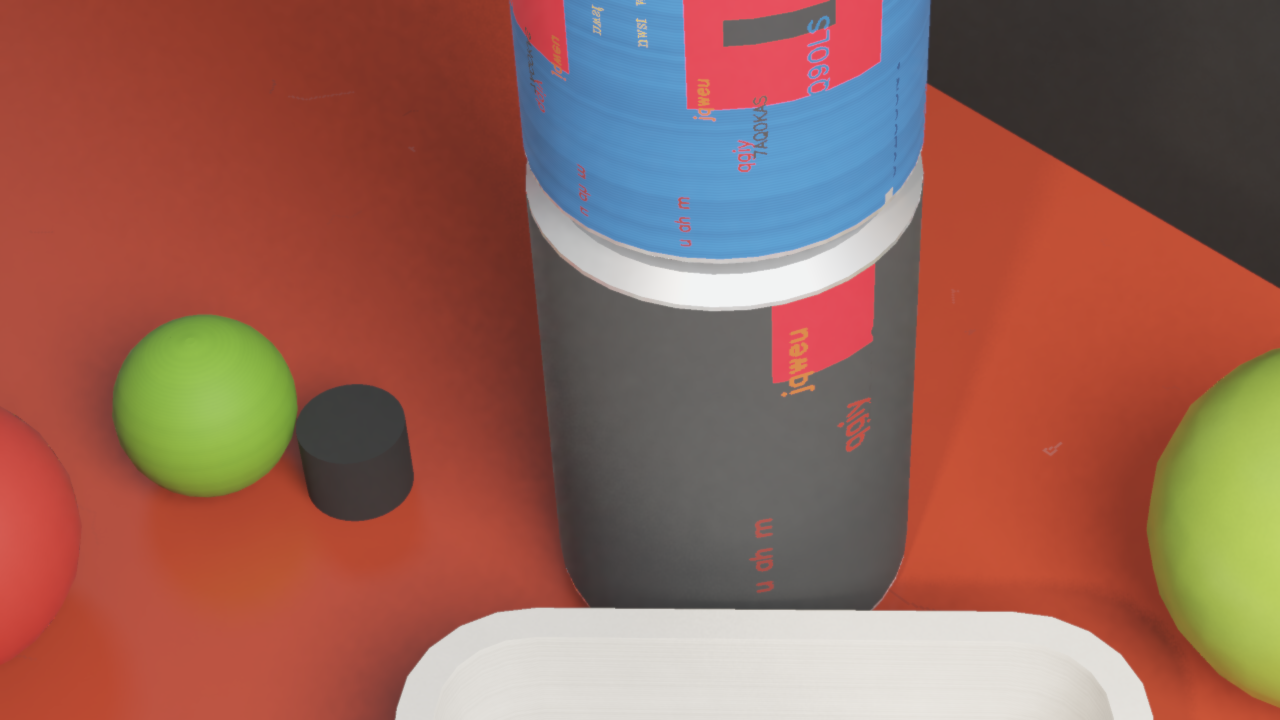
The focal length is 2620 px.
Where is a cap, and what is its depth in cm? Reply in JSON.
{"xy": [355, 452], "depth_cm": 55.9}
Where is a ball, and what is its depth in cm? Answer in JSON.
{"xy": [204, 406], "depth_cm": 55.0}
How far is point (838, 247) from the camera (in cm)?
46.5
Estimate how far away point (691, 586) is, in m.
0.517
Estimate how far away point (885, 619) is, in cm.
50.1
